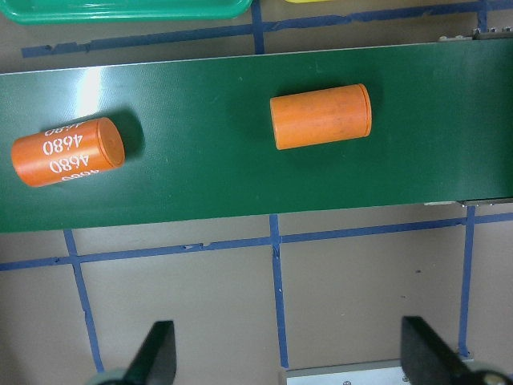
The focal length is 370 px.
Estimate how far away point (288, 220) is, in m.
0.446
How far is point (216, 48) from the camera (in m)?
0.393
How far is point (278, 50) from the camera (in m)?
0.395
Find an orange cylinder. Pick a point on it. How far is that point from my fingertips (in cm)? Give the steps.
Where the fingertips would meet: at (285, 326), depth: about 16.0 cm
Orange cylinder: at (84, 148), depth: about 31.7 cm
Forward = object depth - fingertip depth = 31.7 - 16.0 = 15.7 cm
Right of the fingertips: about -16.0 cm
Down from the fingertips: about -9.5 cm
Distance = sqrt(forward^2 + right^2 + down^2) = sqrt(15.7^2 + (-16.0)^2 + (-9.5)^2) = 24.3 cm
